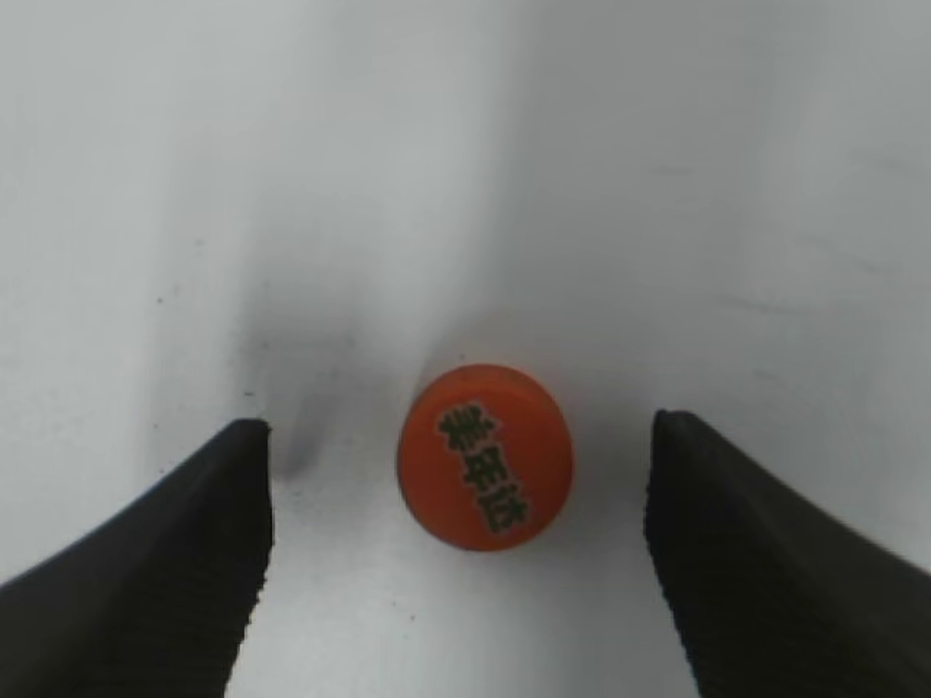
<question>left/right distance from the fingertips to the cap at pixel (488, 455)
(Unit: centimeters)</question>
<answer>0.4 to the right</answer>
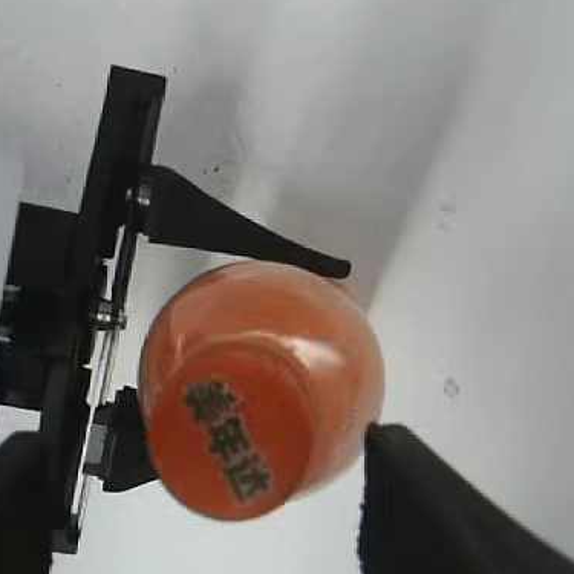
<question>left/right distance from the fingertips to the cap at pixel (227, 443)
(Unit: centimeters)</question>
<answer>0.3 to the right</answer>
